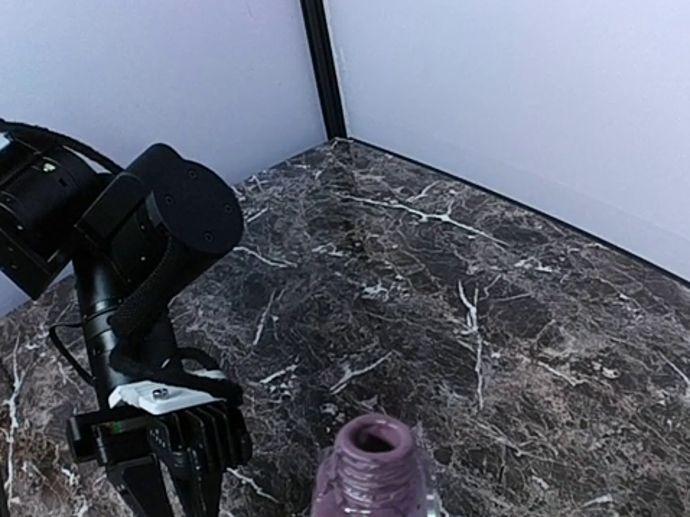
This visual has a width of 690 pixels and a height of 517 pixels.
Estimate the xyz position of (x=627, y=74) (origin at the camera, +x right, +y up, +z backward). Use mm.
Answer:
(301, 205, -452)

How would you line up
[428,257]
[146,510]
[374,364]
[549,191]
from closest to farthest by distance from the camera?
[146,510] → [374,364] → [428,257] → [549,191]

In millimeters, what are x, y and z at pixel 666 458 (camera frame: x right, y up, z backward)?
(257, -157, -315)

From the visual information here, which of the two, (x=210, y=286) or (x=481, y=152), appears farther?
(x=481, y=152)

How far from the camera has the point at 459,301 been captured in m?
0.510

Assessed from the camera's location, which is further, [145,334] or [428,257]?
[428,257]

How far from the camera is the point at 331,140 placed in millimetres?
916

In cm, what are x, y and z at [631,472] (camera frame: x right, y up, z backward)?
(22.2, -16.4, -31.4)

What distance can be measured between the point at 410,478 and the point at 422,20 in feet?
2.327

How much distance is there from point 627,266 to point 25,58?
859mm

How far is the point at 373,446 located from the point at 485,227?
22.17 inches

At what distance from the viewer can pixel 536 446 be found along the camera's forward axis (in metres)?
0.355

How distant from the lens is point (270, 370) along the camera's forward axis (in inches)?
18.72

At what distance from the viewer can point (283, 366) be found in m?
0.477

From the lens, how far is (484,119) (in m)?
0.660

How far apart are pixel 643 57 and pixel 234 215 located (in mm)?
447

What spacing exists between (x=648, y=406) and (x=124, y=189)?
424 millimetres

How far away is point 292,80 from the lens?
885 millimetres

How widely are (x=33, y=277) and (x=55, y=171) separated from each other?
0.205 feet

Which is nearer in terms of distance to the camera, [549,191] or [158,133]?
[549,191]

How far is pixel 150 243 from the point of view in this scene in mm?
234

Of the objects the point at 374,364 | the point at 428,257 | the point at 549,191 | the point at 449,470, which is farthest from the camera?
the point at 549,191

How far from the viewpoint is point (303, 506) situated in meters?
0.351
